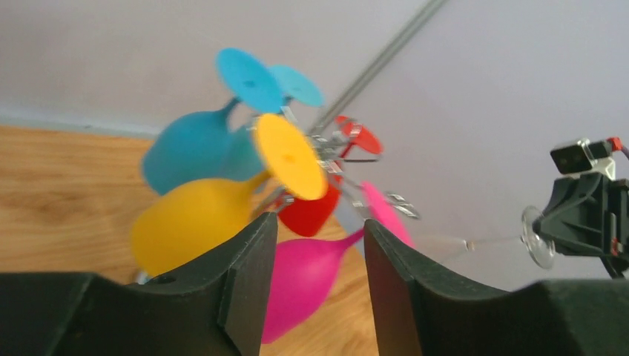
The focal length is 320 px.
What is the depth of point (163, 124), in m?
0.68
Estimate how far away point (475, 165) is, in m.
0.82
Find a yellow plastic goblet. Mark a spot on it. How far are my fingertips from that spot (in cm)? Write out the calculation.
Where the fingertips would meet: pixel (318, 221), depth ≈ 14.9 cm
Yellow plastic goblet: pixel (197, 216), depth ≈ 25.6 cm
Ahead = object depth - fingertip depth = 25.6 - 14.9 = 10.7 cm
Right of the fingertips ≈ -9.8 cm
Down from the fingertips ≈ 1.0 cm
Total distance = sqrt(ahead^2 + right^2 + down^2) = sqrt(10.7^2 + (-9.8)^2 + 1.0^2) = 14.5 cm
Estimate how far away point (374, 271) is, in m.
0.11
